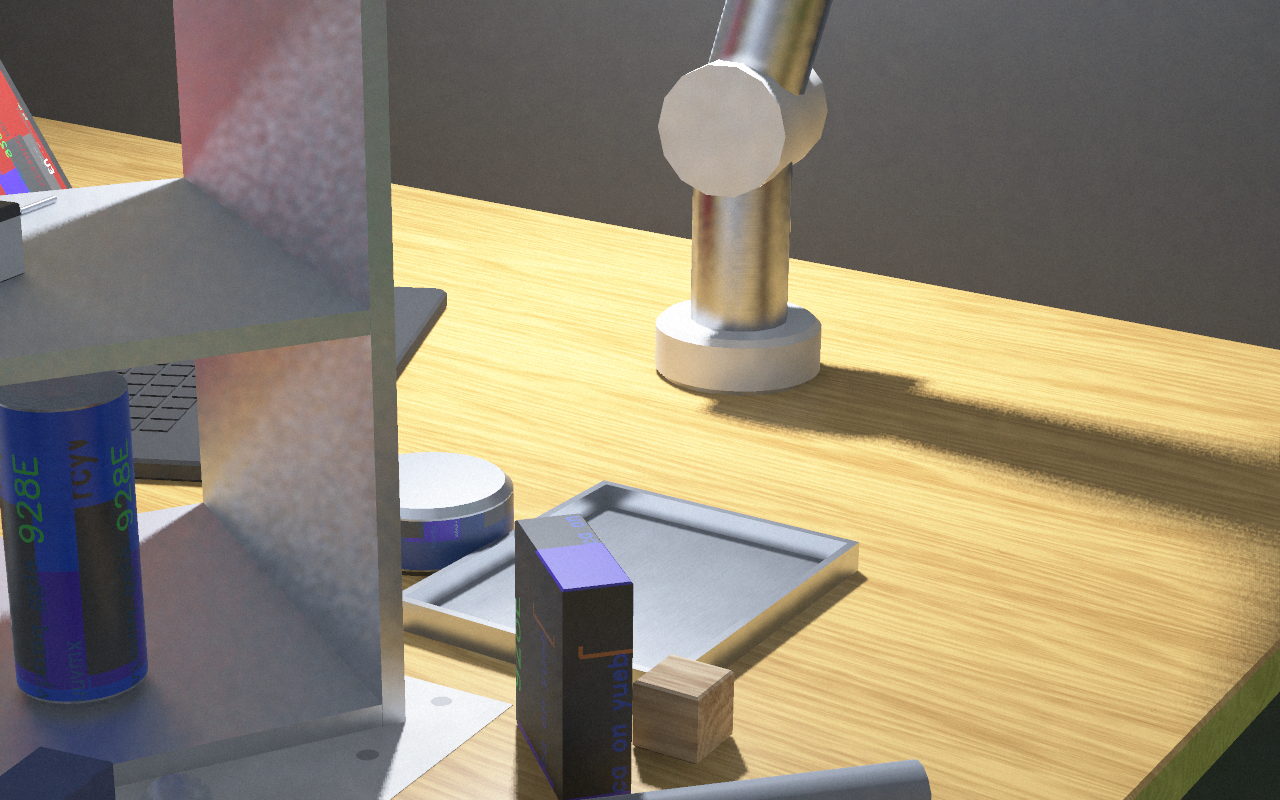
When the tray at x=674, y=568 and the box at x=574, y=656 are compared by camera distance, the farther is the tray.
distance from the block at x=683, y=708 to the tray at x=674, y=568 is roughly 19 cm
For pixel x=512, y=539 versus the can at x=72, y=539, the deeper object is pixel x=512, y=539.
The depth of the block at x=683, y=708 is 83 cm.
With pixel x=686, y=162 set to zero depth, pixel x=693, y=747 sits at -40 cm.
